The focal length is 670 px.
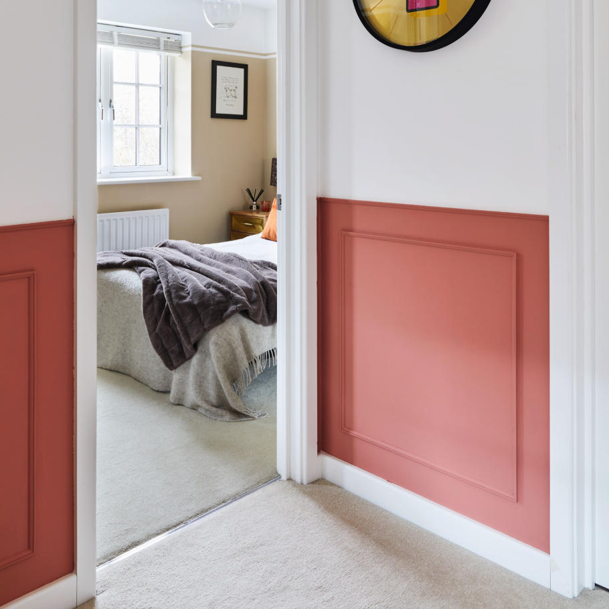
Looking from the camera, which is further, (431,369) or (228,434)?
(228,434)

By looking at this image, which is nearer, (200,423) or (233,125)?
(200,423)

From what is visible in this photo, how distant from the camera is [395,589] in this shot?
1844 millimetres

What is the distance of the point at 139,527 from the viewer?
2.17 metres

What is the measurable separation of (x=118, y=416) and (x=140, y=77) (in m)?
3.48

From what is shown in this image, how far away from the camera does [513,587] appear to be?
185cm

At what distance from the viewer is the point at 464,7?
71.7 inches

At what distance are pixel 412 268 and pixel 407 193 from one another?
236mm

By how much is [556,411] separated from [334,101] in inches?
47.8

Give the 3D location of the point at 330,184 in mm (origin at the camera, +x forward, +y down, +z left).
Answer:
(2300, -414, -91)

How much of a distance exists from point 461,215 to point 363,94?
54 centimetres

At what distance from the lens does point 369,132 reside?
7.06ft

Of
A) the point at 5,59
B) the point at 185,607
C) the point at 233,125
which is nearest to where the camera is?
the point at 5,59

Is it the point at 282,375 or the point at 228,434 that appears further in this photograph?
the point at 228,434

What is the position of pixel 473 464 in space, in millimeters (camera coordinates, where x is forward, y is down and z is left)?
(2015, 481, -510)

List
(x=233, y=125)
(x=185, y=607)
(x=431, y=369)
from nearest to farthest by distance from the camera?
(x=185, y=607), (x=431, y=369), (x=233, y=125)

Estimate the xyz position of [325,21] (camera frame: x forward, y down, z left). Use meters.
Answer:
(2.22, -0.94, -0.07)

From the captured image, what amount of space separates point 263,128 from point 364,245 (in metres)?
4.34

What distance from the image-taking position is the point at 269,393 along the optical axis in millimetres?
3407

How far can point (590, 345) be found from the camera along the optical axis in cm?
171

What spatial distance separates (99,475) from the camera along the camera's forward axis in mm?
2542

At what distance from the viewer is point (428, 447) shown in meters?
2.13

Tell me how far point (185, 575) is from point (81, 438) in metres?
0.51
